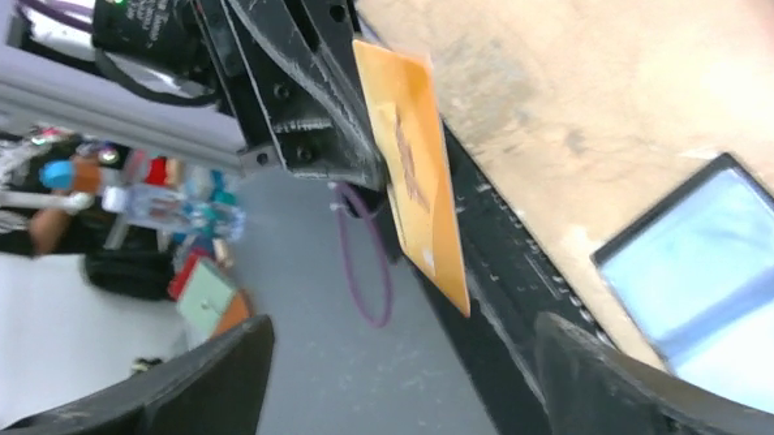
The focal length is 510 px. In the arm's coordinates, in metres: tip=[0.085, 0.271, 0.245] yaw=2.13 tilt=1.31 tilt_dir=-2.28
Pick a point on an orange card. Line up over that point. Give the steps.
Orange card: pixel (399, 89)
Where the gripper would land: (698, 371)
Error right in the image ≈ 0.017 m, after correcting for the viewing angle (in raw pixels, the point is left of the landing spot)
Error up in the image ≈ 0.063 m
Image right, in the arm's axes = (cos(yaw), sin(yaw)) = (cos(2.13), sin(2.13)) = (-0.531, 0.848)
Image up, in the arm's axes = (-sin(yaw), cos(yaw)) = (-0.848, -0.531)
Move = error right × image right + error up × image up = 0.017 × (-0.531, 0.848) + 0.063 × (-0.848, -0.531) = (-0.062, -0.019) m
New position = tip + move = (0.085, 0.271) + (-0.062, -0.019) = (0.023, 0.252) m
Length of the move = √((-0.062)² + (-0.019)²) = 0.065 m
Lined up to begin with (within 0.02 m)? 0.065 ≥ 0.02, so no
